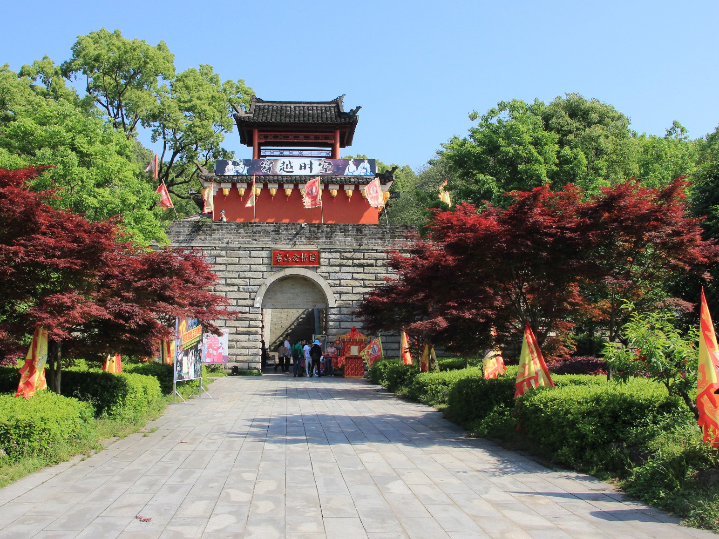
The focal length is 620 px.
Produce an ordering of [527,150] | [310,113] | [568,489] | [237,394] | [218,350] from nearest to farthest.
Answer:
[568,489]
[237,394]
[218,350]
[527,150]
[310,113]

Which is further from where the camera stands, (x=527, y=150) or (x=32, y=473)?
(x=527, y=150)

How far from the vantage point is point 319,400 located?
44.4 feet

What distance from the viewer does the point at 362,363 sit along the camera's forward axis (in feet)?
68.0

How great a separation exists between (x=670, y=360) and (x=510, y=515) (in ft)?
8.20

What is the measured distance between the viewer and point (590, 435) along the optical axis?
661 cm

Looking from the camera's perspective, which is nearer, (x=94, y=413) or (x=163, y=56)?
(x=94, y=413)

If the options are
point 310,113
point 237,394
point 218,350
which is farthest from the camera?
point 310,113

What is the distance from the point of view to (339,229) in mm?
21428

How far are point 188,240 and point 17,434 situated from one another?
14.8 meters

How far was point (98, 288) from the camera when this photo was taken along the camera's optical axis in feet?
31.1

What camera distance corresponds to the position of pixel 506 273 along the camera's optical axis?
31.9 ft

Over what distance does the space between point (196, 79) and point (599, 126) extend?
18.3 meters

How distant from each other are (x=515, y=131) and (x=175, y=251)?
15.0 metres

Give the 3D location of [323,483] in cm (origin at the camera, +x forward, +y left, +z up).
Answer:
(590, 35, -204)

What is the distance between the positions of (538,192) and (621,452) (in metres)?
3.83

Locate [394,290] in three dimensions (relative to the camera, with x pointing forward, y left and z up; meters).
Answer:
(16.22, -0.88, -0.54)

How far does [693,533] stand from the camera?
4639 mm

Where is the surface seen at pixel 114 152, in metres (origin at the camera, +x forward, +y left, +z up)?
(19.66, 7.96, 3.81)

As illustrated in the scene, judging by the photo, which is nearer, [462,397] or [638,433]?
[638,433]

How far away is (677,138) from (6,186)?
3287 cm

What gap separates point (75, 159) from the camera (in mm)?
18083

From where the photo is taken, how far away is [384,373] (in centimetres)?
1689
